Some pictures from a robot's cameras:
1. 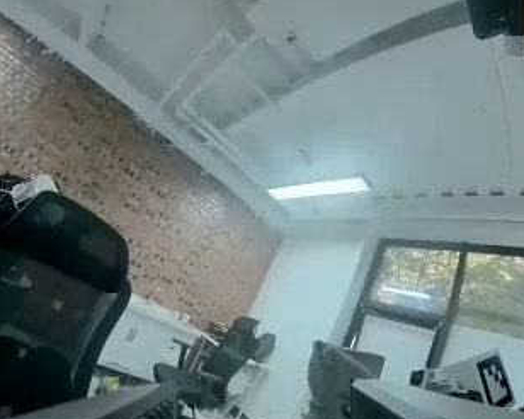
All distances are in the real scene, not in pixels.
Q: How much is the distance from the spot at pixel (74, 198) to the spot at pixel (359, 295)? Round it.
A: 3.2 meters
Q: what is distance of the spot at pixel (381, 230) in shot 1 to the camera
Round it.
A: 2.9 meters
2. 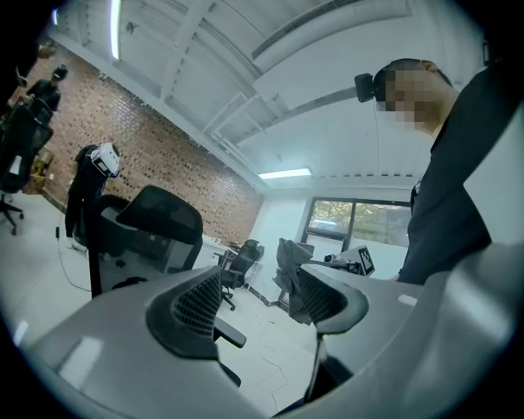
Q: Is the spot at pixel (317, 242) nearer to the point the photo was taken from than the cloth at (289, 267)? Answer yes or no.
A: No
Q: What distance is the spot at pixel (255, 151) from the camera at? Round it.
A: 2.5 meters
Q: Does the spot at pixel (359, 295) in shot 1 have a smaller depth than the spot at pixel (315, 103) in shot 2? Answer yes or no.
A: No
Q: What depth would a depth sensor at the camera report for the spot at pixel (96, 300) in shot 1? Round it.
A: 0.7 meters
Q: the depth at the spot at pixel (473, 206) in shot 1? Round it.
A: 2.1 meters
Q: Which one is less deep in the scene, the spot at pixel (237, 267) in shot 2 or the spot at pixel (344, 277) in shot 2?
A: The spot at pixel (344, 277) in shot 2
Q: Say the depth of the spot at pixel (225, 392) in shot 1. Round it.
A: 1.7 meters
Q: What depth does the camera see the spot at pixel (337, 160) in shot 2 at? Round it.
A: 2.0 meters
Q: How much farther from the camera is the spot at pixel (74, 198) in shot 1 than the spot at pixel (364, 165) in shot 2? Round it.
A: 0.5 meters
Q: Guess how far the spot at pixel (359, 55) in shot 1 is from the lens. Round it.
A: 1.6 meters
